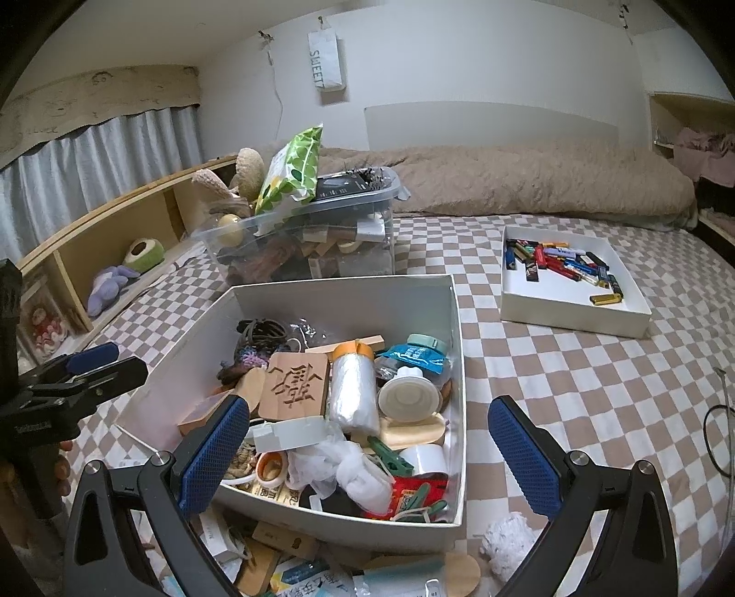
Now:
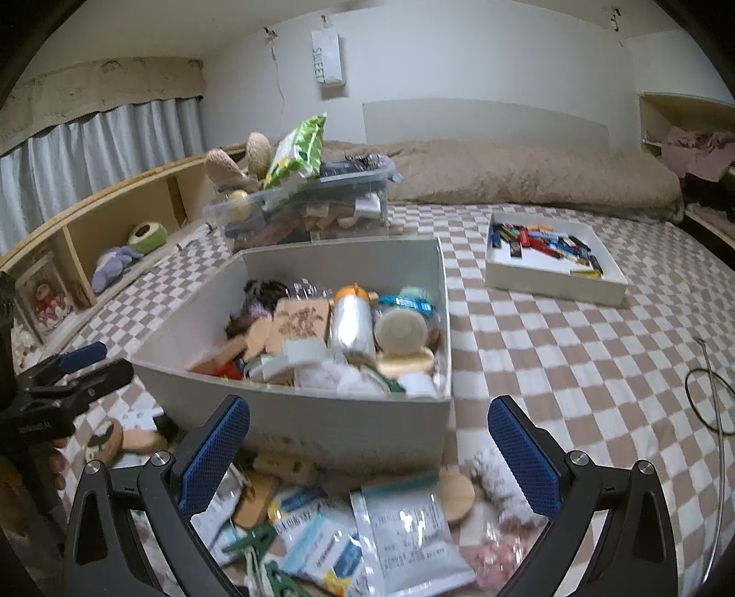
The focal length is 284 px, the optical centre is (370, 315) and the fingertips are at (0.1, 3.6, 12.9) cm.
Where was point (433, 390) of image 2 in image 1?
[444, 462]
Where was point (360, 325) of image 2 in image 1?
[361, 394]
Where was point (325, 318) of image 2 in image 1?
[323, 379]
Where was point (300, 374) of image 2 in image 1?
[295, 459]
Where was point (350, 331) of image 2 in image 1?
[351, 401]
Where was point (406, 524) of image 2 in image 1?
out of view
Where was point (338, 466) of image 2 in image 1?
[340, 544]
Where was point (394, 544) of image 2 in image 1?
out of view
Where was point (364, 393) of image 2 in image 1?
[365, 486]
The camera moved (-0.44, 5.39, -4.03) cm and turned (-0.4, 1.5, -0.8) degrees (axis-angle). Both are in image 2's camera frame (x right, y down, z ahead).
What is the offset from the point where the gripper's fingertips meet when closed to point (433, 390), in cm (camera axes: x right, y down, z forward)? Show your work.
In image 1: (444, 462)
Lens distortion: too large to triangulate
Estimated depth ≈ 24.5 cm
Right of the camera ≈ 5.7 cm
Down from the camera ≈ 6.7 cm
From the fingertips = (right, down, depth) - fingertips = (5.7, 6.7, 24.5) - (0.1, 3.6, 12.9) = (5.6, 3.1, 11.6) cm
Between the fingers? no
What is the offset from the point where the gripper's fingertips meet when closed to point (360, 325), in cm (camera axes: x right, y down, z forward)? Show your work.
In image 1: (361, 394)
Lens distortion: small
Corrected for the turn = (361, 394) rotated by (0.4, -1.5, 0.8) degrees = (352, 392)
Disparity in y = 392 - 325 = 67 px
Pixels from centre = 392 - 315 = 77 px
Depth = (focal length · move down - pixels from centre · move ahead) / disparity = (284 · 5.39 - 77 · (-4.03)) / 67 = (1530.76 - (-310.31)) / 67 = 1841.07 / 67 = 27.5 cm
Right of the camera = (x - centre x) · depth / focal length = (360 - 370) · 27.5 / 284 = -1.0 cm
Down from the camera = (y - centre y) · depth / focal length = (325 - 315) · 27.5 / 284 = 1.0 cm
From the fingertips = (right, down, depth) - fingertips = (-1.0, 1.0, 27.5) - (0.1, 3.6, 12.9) = (-1.1, -2.6, 14.6) cm
Between the fingers? no
